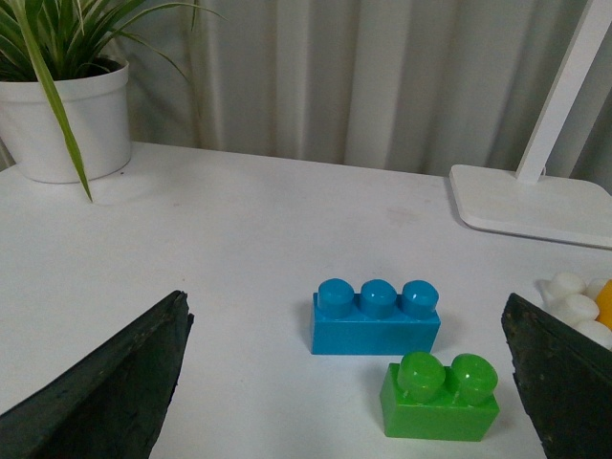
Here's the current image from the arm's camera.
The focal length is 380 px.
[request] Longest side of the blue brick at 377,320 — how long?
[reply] ~3.8 inches
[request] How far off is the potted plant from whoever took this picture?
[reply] ~17.8 inches
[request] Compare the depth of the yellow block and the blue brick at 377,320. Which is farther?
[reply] the yellow block
